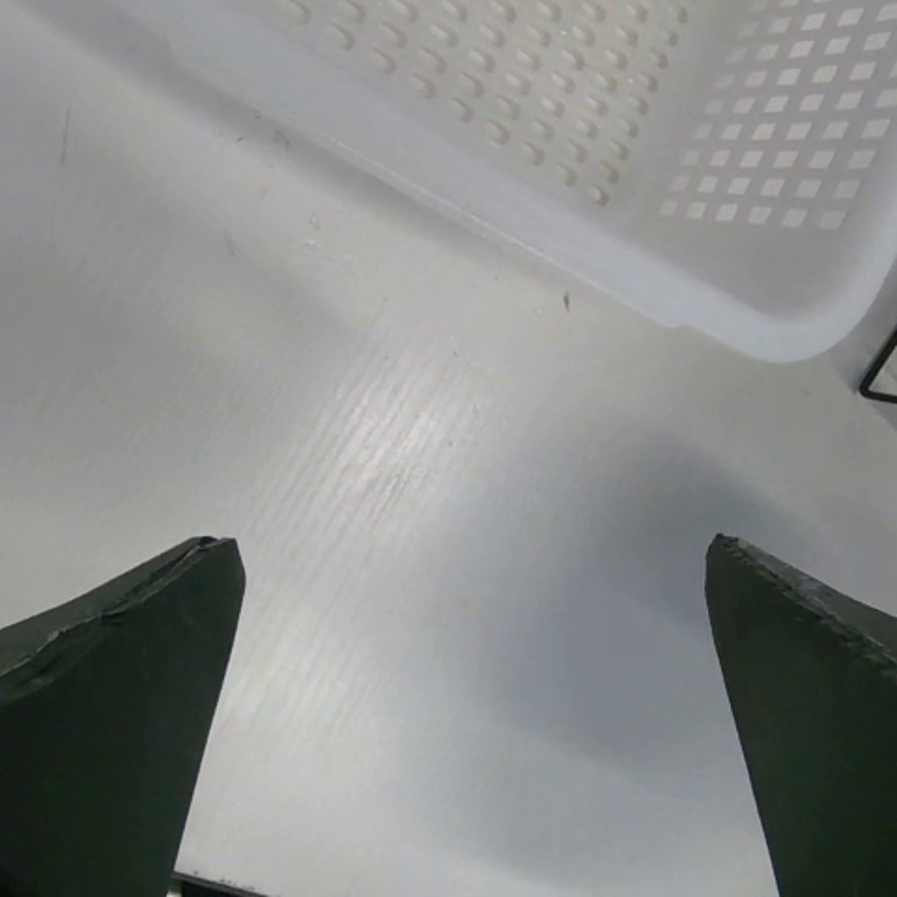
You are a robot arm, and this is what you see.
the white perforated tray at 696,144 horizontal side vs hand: right
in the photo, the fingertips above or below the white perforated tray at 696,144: below
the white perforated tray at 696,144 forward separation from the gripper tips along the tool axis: 20.7 centimeters
